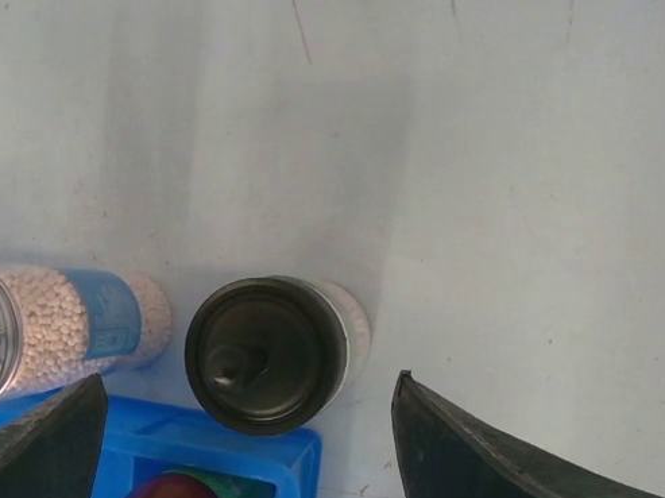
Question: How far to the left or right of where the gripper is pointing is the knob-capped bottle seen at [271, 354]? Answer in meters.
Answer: right 0.009 meters

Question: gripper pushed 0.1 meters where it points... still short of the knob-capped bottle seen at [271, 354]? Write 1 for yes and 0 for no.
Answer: 0

